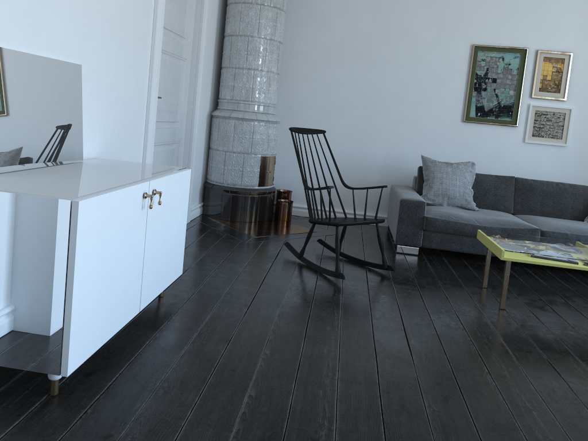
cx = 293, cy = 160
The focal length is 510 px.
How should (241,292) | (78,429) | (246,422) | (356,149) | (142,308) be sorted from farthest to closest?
1. (356,149)
2. (241,292)
3. (142,308)
4. (246,422)
5. (78,429)

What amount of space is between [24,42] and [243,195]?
3008mm

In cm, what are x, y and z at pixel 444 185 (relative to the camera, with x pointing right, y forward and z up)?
(141, 475, -24)

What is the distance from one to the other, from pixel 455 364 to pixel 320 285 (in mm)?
1116

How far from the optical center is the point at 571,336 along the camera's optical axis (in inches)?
113

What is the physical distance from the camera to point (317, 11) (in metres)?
5.45

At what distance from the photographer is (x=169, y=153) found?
4.26 metres

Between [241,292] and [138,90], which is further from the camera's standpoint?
[138,90]

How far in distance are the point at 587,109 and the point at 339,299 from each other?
3736 mm

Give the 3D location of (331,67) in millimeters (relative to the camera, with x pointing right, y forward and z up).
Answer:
(407, 5476, 1004)

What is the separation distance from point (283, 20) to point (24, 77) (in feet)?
10.9

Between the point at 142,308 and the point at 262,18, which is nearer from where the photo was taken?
the point at 142,308

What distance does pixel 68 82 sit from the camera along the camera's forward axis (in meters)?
2.51

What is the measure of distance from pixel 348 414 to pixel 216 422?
19.4 inches

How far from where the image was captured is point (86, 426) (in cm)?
167

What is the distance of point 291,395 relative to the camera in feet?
6.49

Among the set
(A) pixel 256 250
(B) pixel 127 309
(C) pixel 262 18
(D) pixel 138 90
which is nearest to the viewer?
(B) pixel 127 309

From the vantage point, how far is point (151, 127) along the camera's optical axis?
362cm

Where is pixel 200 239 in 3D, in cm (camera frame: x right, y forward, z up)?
(-78, 418, -66)

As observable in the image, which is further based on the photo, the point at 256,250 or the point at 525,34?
the point at 525,34

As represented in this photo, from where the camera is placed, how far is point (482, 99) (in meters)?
5.33

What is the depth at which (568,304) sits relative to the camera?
3478 millimetres

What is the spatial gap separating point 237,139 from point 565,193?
10.6 feet
